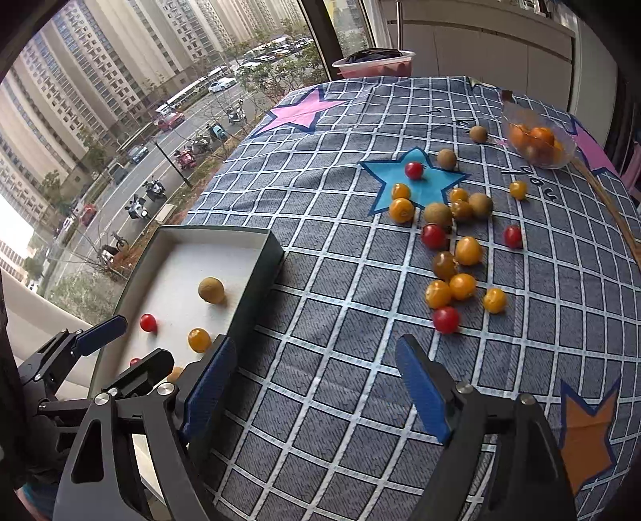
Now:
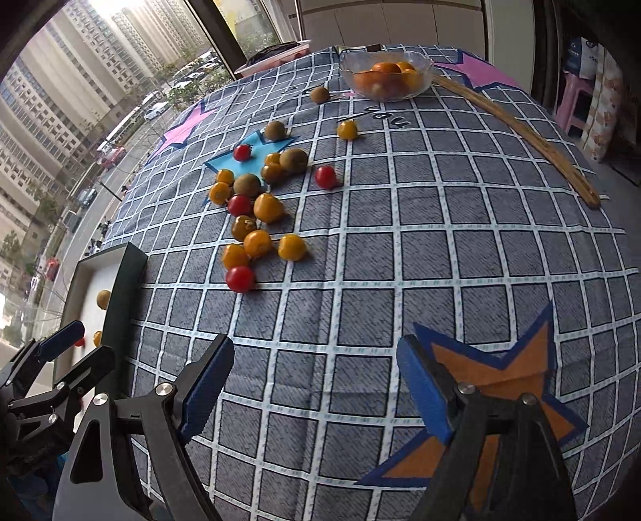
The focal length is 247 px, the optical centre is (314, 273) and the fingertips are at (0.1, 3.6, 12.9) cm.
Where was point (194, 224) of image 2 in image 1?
[362, 234]
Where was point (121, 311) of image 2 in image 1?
[248, 314]
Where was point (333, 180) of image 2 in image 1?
[520, 242]
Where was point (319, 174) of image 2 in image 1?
[510, 231]
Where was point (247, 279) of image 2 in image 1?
[457, 323]
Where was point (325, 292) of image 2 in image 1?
[514, 346]
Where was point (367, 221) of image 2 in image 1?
[540, 289]
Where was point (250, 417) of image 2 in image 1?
[435, 453]
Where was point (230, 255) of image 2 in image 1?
[440, 292]
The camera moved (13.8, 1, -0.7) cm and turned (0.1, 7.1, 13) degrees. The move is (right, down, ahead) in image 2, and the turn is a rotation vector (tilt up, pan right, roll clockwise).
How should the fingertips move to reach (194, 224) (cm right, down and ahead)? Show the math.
Same point in image 1: (362, 234)
Lens distortion: too large to triangulate
Depth by eye ~ 24.3 cm
Right of the camera ~ -13.1 cm
Down from the camera ~ -5.4 cm
Offset = (right, down, depth) - fingertips = (-13.1, -5.4, 24.3) - (0.1, 3.6, 12.9) = (-13.2, -9.0, 11.4) cm
Between the fingers? no
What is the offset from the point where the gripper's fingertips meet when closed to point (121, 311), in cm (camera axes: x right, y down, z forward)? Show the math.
Same point in image 1: (248, 314)
Lens distortion: too large to triangulate
Depth by eye ~ 20.6 cm
Right of the camera ~ -21.0 cm
Down from the camera ~ 4.2 cm
Offset = (right, down, depth) - fingertips = (-21.0, 4.2, 20.6) - (0.1, 3.6, 12.9) = (-21.1, 0.6, 7.7) cm
Between the fingers? no
